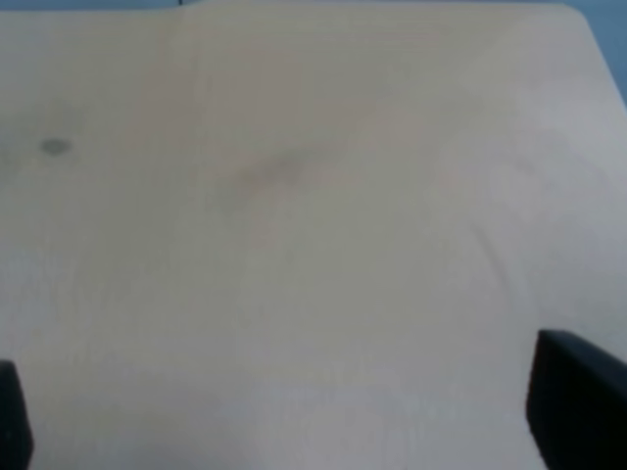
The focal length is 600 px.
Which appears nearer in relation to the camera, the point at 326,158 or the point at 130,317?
the point at 130,317

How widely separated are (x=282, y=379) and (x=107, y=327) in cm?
12.1

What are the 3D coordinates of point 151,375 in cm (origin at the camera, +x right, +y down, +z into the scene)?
(-10.6, 8.1, 38.0)

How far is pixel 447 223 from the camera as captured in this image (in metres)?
0.46

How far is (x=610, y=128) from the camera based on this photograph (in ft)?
1.72

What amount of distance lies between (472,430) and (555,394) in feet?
0.91

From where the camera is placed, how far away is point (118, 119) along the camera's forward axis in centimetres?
50.9

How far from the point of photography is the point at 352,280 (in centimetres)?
42.6

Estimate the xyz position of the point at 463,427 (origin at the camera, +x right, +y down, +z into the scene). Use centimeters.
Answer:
(8.8, 11.0, 36.8)

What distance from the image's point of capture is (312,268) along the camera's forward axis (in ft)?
1.41

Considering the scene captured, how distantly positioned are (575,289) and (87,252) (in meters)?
0.35

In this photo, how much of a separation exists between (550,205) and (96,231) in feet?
1.13

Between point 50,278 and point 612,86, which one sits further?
point 612,86

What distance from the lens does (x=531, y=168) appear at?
494mm

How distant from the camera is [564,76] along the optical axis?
56.2cm

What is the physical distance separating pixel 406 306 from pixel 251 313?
10.6 cm

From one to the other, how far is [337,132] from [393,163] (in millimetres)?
56

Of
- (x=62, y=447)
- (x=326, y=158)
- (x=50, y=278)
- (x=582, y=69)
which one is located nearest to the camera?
(x=62, y=447)

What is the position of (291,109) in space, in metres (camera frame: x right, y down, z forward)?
(-0.024, -0.121, 0.524)

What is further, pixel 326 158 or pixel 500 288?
pixel 326 158

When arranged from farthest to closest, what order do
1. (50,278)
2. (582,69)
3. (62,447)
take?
(582,69)
(50,278)
(62,447)

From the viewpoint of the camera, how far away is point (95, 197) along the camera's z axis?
1.511 ft

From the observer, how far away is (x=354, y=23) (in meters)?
0.60
